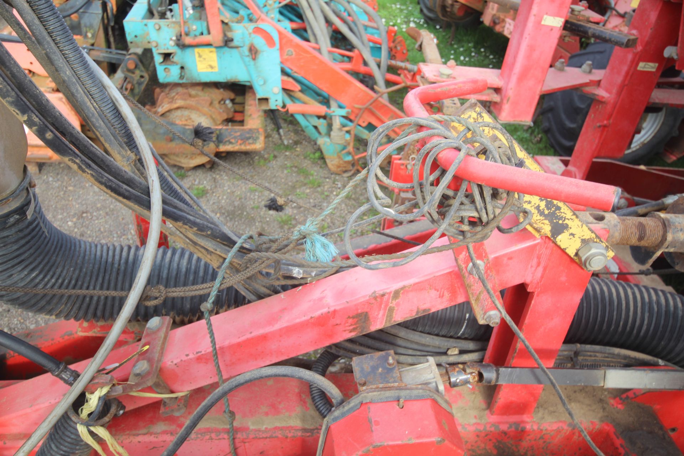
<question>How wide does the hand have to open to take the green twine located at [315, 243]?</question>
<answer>About 50 mm.</answer>
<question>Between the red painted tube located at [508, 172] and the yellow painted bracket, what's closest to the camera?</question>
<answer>The red painted tube.</answer>
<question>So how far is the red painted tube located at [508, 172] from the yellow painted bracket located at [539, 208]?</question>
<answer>About 244 mm.</answer>
